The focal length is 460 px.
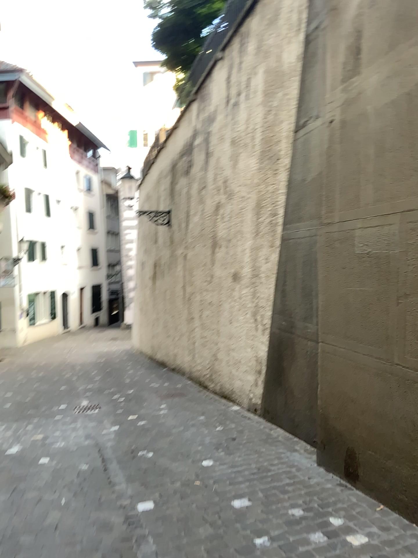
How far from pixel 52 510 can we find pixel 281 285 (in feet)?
8.86

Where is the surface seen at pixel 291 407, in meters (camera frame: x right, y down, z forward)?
(0.78, 1.25, 4.30)

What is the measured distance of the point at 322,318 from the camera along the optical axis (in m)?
3.42

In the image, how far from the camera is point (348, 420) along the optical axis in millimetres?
3158

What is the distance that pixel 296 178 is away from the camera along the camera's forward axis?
4.15 metres

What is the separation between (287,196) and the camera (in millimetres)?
4395

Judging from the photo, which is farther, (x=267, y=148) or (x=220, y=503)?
(x=267, y=148)

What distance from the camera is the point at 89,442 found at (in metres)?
4.79

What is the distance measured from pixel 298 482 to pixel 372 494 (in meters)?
0.59

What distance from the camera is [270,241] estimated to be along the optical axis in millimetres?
4867

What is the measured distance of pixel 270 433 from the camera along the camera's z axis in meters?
4.59

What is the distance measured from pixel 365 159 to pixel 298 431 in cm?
247

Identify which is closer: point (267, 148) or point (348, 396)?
point (348, 396)

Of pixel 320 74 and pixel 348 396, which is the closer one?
pixel 348 396

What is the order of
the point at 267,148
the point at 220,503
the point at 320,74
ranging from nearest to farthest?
the point at 220,503 → the point at 320,74 → the point at 267,148

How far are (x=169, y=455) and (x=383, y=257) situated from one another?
8.67 feet

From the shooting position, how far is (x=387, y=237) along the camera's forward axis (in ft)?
8.96

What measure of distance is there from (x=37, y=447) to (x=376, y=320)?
367 centimetres

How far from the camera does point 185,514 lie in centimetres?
298

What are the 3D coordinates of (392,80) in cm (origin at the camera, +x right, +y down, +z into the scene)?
(107, -112, 269)

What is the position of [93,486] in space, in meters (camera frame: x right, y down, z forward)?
(-0.89, 1.66, 3.61)

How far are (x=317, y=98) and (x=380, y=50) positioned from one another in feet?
2.77

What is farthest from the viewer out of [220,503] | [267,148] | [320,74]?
[267,148]
